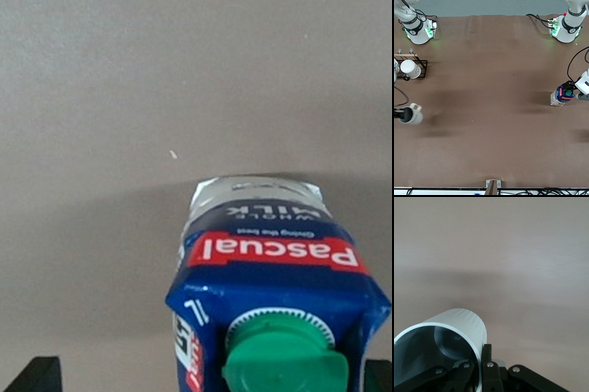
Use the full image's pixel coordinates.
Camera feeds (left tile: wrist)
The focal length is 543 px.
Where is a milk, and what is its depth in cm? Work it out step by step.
Pixel: (269, 366)
Edges: (175, 346), (364, 346)
Span in pixels = 364 - 175 = 189 px
Actual span ≈ 5.8 cm
Distance from the camera = focal length · actual span / span in pixels = 543 · 5.8 / 189 = 16.7 cm
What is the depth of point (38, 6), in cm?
31.3
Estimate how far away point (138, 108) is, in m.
0.327
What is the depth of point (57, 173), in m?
0.334
